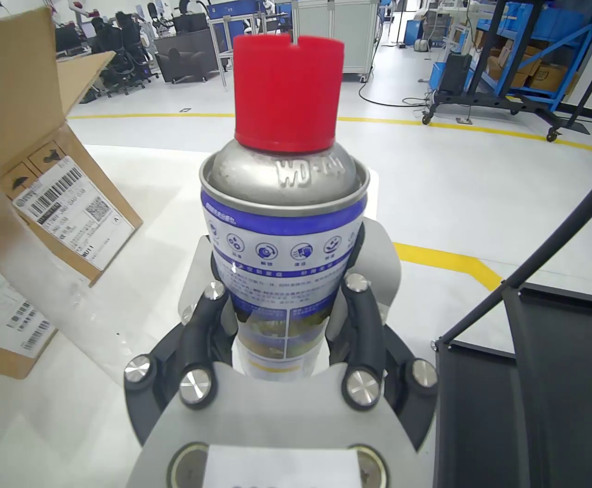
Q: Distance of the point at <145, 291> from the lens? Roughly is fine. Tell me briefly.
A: The depth of the point at <145, 291> is 10 inches.
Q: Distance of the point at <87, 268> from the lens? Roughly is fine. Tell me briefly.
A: The depth of the point at <87, 268> is 10 inches.
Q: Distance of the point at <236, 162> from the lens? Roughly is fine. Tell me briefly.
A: The depth of the point at <236, 162> is 3 inches.
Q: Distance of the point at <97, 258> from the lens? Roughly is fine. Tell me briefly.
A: The depth of the point at <97, 258> is 11 inches.
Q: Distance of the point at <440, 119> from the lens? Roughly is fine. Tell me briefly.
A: The depth of the point at <440, 119> is 70 inches.
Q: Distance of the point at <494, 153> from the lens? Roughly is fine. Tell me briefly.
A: The depth of the point at <494, 153> is 56 inches.
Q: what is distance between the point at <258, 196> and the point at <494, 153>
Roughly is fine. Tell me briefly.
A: Measured point to point, the point at <258, 196> and the point at <494, 153> are 80 inches apart.
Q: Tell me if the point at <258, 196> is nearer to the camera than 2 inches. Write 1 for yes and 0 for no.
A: 0
